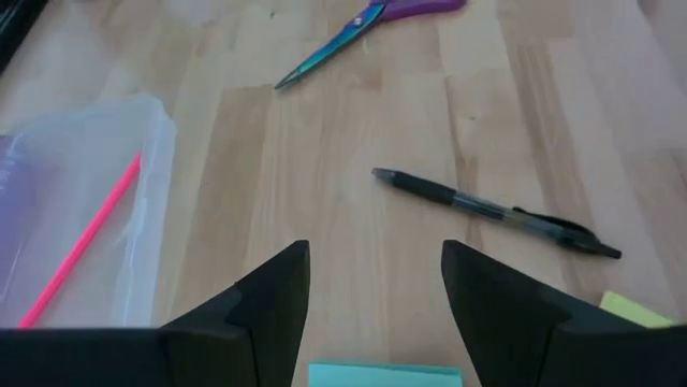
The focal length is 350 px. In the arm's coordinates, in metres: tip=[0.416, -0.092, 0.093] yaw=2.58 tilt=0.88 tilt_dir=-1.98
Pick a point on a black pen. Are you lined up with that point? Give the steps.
Black pen: at (556, 229)
Spot straight below the gripper: (397, 315)
Offset right in the image ~ 0.089 m
Offset up in the image ~ 0.038 m
Image right, in the arm's axes = (cos(yaw), sin(yaw)) = (cos(2.58), sin(2.58)) = (-0.846, 0.533)
Image up, in the arm's axes = (-sin(yaw), cos(yaw)) = (-0.533, -0.846)
Move = offset right * image right + offset up * image up = 0.089 * (-0.846, 0.533) + 0.038 * (-0.533, -0.846) = (-0.096, 0.015) m
New position = tip + move = (0.416, -0.092) + (-0.096, 0.015) = (0.320, -0.077) m
Distance to move = sqrt((-0.096)**2 + 0.015**2) = 0.097 m
Lined up (within 0.02 m)? 0.097 >= 0.02, so no
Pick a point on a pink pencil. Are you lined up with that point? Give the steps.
Pink pencil: at (127, 177)
Spot straight below the gripper: (397, 315)
Offset right in the image ~ -0.204 m
Offset up in the image ~ 0.112 m
Image right, in the arm's axes = (cos(yaw), sin(yaw)) = (cos(2.58), sin(2.58)) = (-0.846, 0.533)
Image up, in the arm's axes = (-sin(yaw), cos(yaw)) = (-0.533, -0.846)
Move = offset right * image right + offset up * image up = -0.204 * (-0.846, 0.533) + 0.112 * (-0.533, -0.846) = (0.113, -0.203) m
New position = tip + move = (0.416, -0.092) + (0.113, -0.203) = (0.529, -0.295) m
Distance to move = sqrt(0.113**2 + (-0.203)**2) = 0.232 m
Lined up (within 0.02 m)? 0.232 >= 0.02, so no
